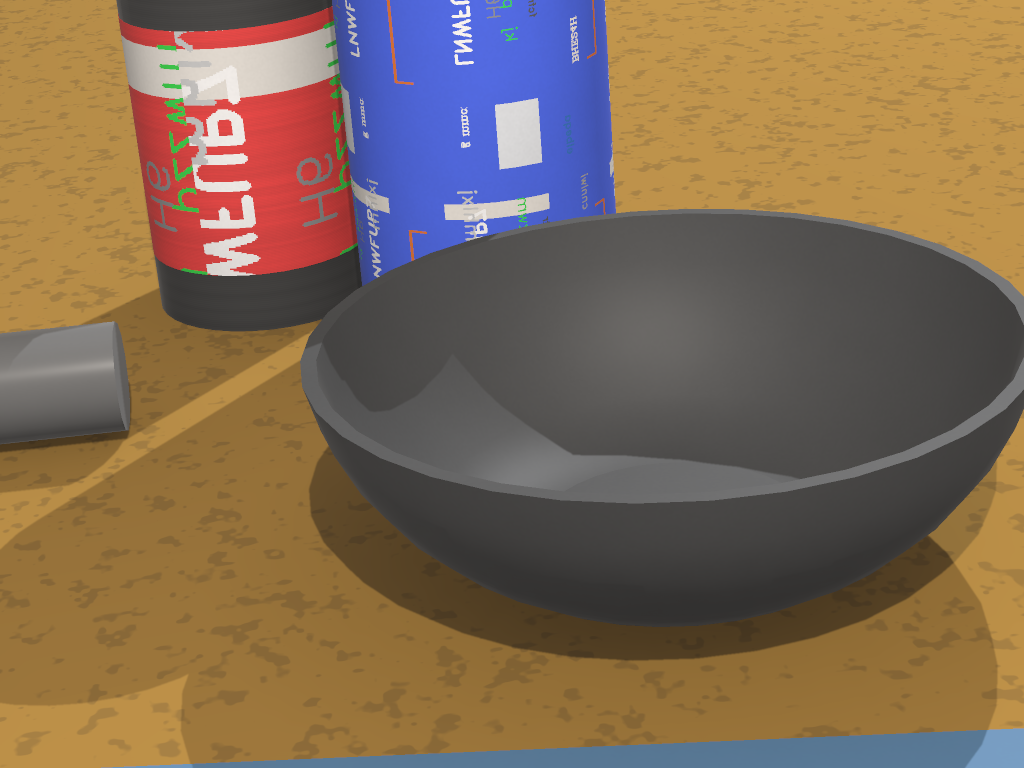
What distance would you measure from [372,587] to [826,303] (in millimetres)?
115

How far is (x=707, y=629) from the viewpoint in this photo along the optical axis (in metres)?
0.372

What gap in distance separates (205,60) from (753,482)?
172 mm

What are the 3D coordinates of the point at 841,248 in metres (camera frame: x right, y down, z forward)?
(0.069, -0.028, 0.431)

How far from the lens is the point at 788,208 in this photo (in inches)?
22.54

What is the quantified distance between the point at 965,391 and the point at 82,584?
0.576 ft

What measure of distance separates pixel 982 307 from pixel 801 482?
0.299ft

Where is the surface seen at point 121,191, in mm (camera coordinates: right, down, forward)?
(-119, -59, 628)

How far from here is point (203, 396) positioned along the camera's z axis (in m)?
0.483

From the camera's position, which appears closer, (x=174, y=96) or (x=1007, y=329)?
(x=1007, y=329)

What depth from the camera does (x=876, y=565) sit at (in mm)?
353

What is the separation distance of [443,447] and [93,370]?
0.087 meters

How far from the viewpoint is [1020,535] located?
39.6 centimetres

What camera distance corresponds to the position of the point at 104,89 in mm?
736

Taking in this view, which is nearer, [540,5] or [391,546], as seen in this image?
[391,546]

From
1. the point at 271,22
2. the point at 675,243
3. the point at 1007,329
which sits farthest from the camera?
the point at 271,22

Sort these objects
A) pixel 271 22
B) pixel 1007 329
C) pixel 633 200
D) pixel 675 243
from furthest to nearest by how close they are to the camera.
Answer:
pixel 633 200, pixel 271 22, pixel 675 243, pixel 1007 329

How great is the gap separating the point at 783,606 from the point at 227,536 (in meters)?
0.122

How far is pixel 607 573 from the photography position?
13.22 inches

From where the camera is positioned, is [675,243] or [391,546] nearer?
[391,546]

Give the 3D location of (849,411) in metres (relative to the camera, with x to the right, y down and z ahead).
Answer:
(0.069, 0.006, 0.421)

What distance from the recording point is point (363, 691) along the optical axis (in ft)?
1.185

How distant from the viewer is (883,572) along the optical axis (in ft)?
1.267
